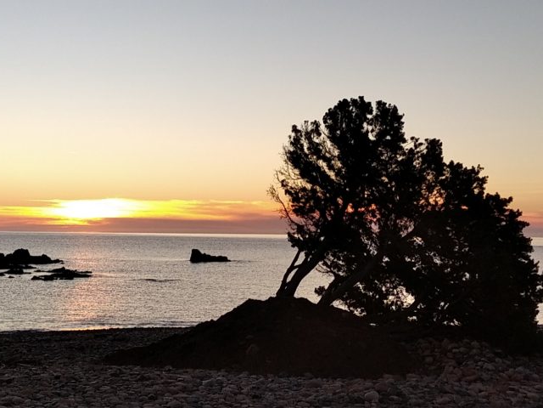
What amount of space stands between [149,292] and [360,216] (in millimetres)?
56575

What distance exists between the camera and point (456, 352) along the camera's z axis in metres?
21.4

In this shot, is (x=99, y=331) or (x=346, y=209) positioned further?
(x=99, y=331)

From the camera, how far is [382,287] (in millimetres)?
26781

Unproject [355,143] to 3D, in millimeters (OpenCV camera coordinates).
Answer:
(3527, -2536, 25362)

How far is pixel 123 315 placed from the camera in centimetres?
5524

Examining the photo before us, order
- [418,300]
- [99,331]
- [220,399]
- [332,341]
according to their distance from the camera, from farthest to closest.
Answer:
[99,331] > [418,300] > [332,341] > [220,399]

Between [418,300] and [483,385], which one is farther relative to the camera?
[418,300]

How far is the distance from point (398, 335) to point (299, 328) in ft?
14.6

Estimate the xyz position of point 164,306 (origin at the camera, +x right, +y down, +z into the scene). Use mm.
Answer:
(-11249, 10720, 62918)

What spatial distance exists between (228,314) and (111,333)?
1461 centimetres

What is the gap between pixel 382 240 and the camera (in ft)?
83.2

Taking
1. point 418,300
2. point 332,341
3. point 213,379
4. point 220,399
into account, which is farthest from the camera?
point 418,300

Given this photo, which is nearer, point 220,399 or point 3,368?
point 220,399

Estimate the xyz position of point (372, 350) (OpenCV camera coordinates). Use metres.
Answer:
(3.40, 4.95, 20.53)

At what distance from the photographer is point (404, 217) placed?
25317 mm

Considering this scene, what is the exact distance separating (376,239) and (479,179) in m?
4.81

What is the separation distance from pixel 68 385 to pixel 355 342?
965cm

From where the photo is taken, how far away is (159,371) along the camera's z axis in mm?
18818

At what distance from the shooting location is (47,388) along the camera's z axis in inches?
599

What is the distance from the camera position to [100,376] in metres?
17.7

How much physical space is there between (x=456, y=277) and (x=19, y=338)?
81.0ft

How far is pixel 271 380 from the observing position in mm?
17587
